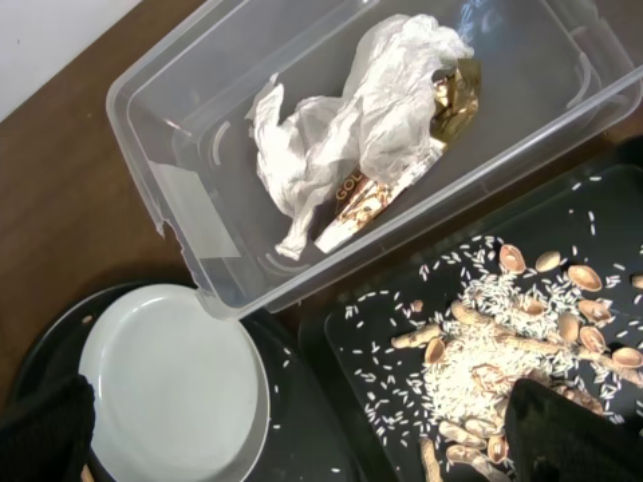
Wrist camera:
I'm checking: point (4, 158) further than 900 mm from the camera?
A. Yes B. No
B.
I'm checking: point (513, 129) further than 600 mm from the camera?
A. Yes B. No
B.
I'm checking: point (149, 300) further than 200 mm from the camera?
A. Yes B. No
A.
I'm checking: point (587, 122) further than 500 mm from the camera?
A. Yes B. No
B.
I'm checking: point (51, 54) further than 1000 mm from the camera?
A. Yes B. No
B.
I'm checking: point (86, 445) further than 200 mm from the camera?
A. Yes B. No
B.
